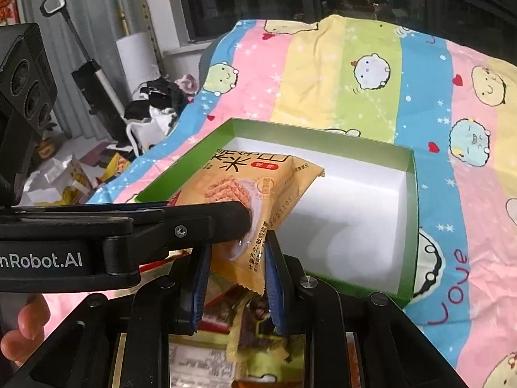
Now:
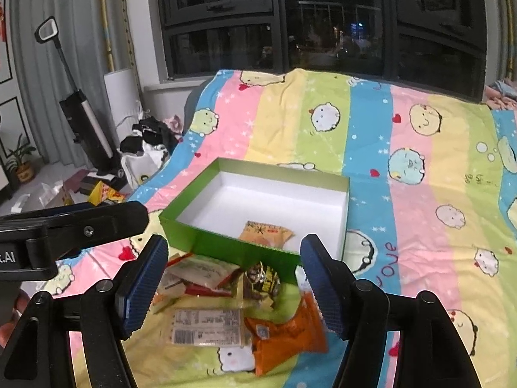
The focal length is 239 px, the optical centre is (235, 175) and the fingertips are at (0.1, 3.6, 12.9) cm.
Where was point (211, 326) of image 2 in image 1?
[191, 372]
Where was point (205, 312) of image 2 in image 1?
[186, 348]
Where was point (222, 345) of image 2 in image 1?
out of view
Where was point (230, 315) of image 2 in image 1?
[220, 360]
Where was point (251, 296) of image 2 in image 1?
[253, 344]
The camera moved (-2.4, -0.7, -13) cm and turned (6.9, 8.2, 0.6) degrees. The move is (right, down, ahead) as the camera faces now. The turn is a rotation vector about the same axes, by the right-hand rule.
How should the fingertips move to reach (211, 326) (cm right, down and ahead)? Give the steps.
In image 1: (191, 372)
Lens distortion: too large to triangulate
Depth ≈ 24.7 cm
Right of the camera ≈ -2.8 cm
Down from the camera ≈ 18.3 cm
From the fingertips = (right, down, depth) - fingertips = (-2.8, 18.3, 24.7) - (0.1, 3.6, 12.9) = (-2.9, 14.7, 11.8) cm
Between the fingers? no
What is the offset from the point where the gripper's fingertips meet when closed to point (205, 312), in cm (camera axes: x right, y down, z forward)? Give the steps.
In image 1: (186, 348)
Lens distortion: too large to triangulate
Depth ≈ 26.5 cm
Right of the camera ≈ -3.8 cm
Down from the camera ≈ 17.2 cm
From the fingertips = (right, down, depth) - fingertips = (-3.8, 17.2, 26.5) - (0.1, 3.6, 12.9) = (-3.9, 13.6, 13.6) cm
Between the fingers? no
